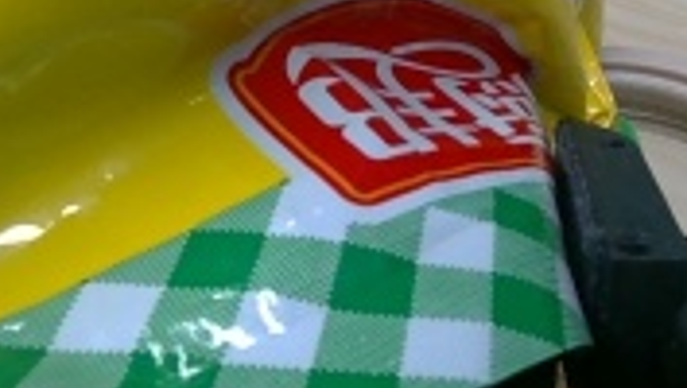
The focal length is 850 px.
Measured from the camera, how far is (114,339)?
69 mm

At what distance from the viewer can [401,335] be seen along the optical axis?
0.07 m

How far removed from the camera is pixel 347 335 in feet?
0.22

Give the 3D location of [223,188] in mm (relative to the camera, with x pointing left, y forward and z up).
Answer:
(10, 76, 1)

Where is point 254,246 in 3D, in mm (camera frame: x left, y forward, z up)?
(7, 73, -4)

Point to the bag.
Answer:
(36, 60)

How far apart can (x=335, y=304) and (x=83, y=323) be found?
0.77 inches

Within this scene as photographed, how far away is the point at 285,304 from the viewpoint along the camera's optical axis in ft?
0.23

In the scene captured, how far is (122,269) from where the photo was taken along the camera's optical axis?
7.3cm

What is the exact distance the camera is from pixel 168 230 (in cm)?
7.4

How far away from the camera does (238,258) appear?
7.2 cm

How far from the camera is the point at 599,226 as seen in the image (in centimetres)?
7.8
